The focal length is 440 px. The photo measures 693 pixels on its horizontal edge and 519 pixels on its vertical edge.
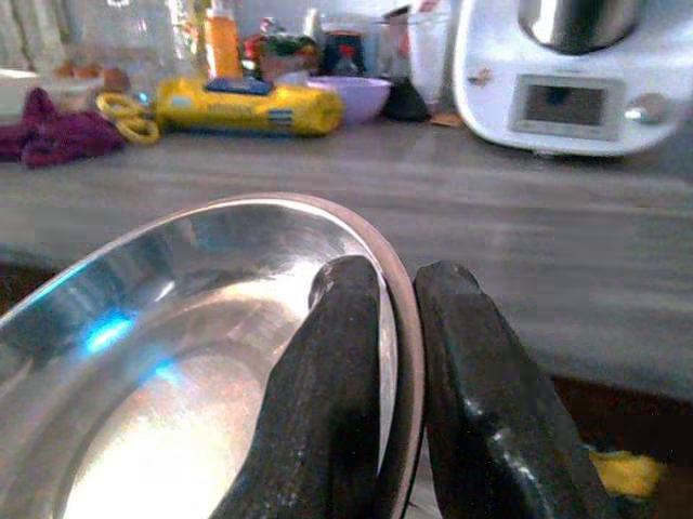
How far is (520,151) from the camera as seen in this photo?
580 millimetres

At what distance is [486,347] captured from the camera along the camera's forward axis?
67 millimetres

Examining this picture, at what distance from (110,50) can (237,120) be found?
0.536 m

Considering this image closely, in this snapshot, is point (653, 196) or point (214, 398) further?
point (653, 196)

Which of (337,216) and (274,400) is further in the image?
(337,216)

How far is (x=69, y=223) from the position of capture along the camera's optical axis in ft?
1.152

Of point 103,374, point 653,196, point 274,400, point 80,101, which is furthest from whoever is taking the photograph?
point 80,101

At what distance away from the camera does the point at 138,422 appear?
151 mm

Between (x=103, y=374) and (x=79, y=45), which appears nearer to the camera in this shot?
(x=103, y=374)

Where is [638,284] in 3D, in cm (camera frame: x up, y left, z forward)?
(-2.2, -19.6, 29.6)

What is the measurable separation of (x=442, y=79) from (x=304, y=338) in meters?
0.796

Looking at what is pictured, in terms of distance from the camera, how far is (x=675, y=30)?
545 millimetres

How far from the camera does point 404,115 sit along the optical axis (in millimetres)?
746

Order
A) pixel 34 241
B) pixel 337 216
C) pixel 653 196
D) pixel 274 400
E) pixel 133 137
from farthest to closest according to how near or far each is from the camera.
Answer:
pixel 133 137 → pixel 653 196 → pixel 34 241 → pixel 337 216 → pixel 274 400

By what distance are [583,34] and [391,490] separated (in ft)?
2.101

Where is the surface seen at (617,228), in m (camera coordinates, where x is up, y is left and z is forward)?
(0.020, -0.231, 0.377)

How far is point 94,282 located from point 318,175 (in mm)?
315

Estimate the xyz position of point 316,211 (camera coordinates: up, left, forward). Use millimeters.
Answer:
(13, 10, 144)

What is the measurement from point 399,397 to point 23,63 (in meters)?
1.274

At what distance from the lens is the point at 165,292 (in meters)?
0.182

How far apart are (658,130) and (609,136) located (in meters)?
0.053

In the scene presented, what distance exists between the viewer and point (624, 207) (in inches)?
16.60

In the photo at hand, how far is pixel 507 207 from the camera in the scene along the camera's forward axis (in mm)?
408
